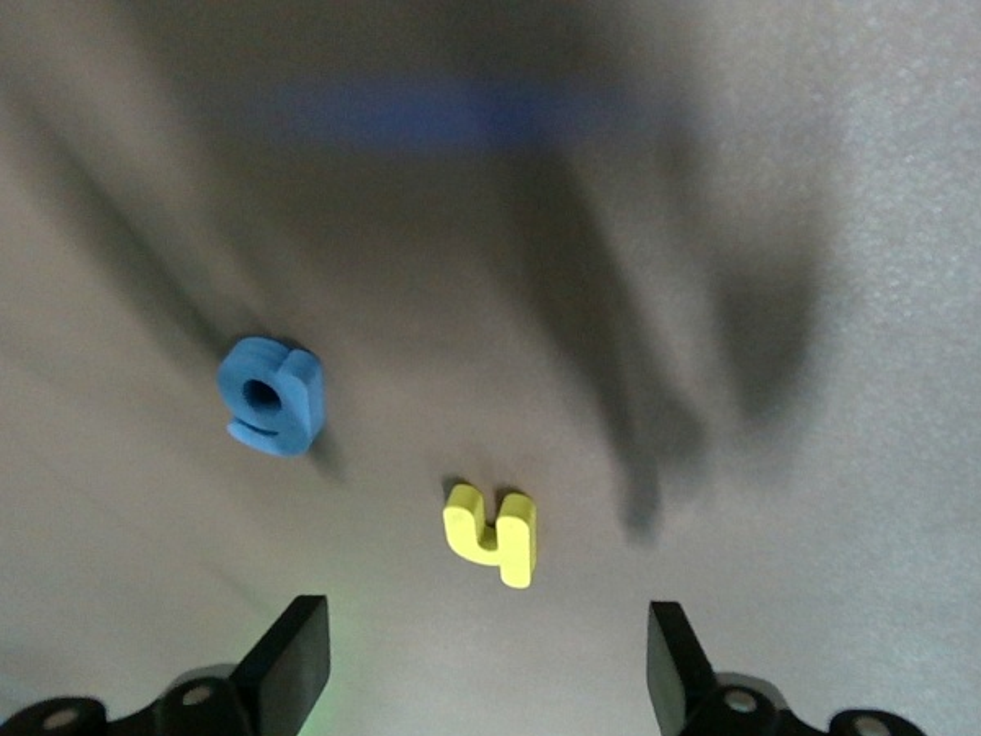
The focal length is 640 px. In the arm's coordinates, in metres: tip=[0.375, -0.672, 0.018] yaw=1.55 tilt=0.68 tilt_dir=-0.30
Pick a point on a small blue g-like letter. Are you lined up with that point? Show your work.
Small blue g-like letter: pixel (270, 383)
Going straight down, the gripper lands at: (505, 578)
Error right in the image ≈ -0.053 m
Error up in the image ≈ 0.063 m
Image right, in the arm's axes = (cos(yaw), sin(yaw)) = (cos(1.55), sin(1.55)) = (0.021, 1.000)
Image up, in the arm's axes = (-sin(yaw), cos(yaw)) = (-1.000, 0.021)
Move = error right · image right + error up · image up = -0.053 · (0.021, 1.000) + 0.063 · (-1.000, 0.021) = (-0.064, -0.052) m
New position = tip + move = (0.375, -0.672) + (-0.064, -0.052) = (0.311, -0.724) m
Distance to move = √((-0.064)² + (-0.052)²) = 0.082 m
Lined up (within 0.02 m)? 0.082 ≥ 0.02, so no
